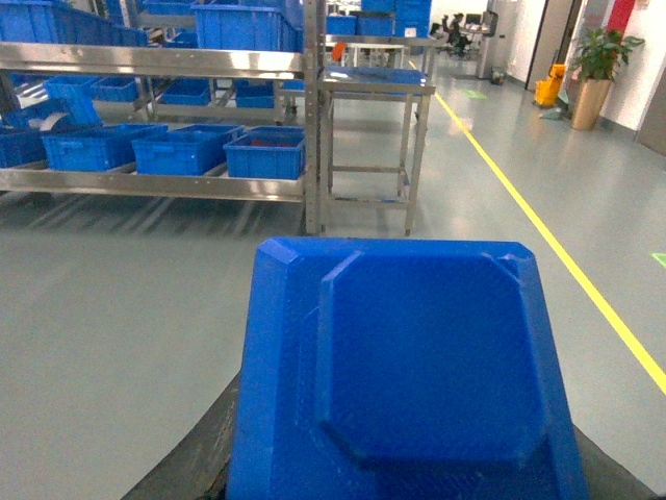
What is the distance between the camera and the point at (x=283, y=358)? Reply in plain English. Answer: 62 mm from the camera.
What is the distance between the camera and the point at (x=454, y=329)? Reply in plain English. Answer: 65 mm from the camera.
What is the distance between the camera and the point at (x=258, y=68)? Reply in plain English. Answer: 1714 mm from the camera.
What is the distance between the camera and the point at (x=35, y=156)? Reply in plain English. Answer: 2149 mm from the camera.
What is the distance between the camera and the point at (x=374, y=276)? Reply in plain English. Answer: 64 mm from the camera.
